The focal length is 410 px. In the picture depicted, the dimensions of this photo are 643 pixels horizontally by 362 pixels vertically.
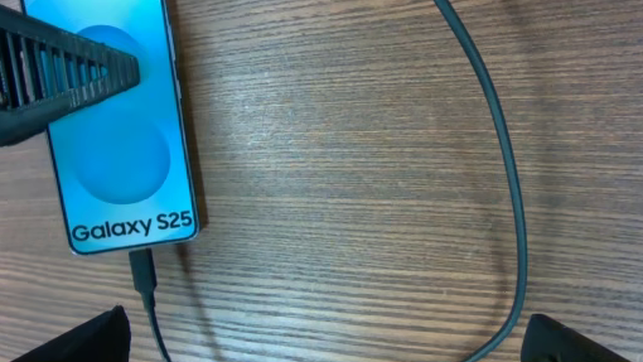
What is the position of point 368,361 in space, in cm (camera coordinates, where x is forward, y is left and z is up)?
(21.4, -2.5, -9.5)

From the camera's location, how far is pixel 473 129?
179 mm

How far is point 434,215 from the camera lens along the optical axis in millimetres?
190

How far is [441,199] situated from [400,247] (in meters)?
0.031

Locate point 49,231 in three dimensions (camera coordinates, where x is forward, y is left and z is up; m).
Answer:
(0.284, 0.189, -0.035)

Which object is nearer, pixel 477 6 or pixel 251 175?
pixel 477 6

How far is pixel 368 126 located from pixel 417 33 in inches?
1.84

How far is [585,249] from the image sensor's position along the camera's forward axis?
0.558 feet

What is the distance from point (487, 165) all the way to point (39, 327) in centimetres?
33.2

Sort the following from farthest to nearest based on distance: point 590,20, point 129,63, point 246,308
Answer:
point 246,308, point 129,63, point 590,20

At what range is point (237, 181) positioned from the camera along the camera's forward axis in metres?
0.225

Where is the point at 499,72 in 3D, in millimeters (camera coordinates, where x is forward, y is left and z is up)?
(171, -76, 46)

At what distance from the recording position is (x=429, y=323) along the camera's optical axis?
0.653ft

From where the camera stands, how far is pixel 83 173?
211mm

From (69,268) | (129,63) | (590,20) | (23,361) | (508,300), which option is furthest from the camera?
(69,268)

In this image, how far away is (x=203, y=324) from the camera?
24.9cm

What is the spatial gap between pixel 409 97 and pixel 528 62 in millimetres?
51

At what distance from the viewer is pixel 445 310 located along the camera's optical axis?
0.641 ft

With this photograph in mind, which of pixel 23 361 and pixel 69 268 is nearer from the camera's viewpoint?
pixel 23 361

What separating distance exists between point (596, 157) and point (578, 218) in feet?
0.087

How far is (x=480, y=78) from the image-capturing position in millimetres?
172

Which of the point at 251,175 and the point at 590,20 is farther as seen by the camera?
the point at 251,175

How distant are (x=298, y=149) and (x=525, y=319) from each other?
0.134m
